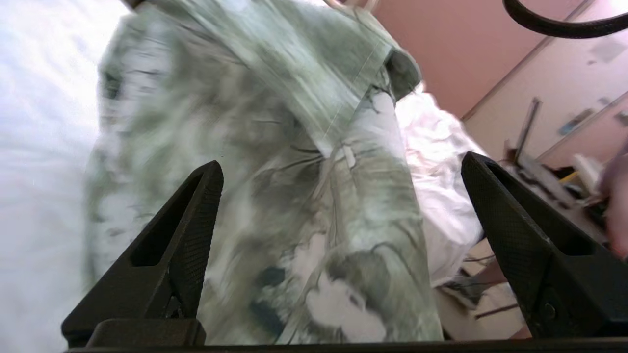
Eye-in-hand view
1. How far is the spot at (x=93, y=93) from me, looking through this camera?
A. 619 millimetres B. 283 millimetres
A. 619 millimetres
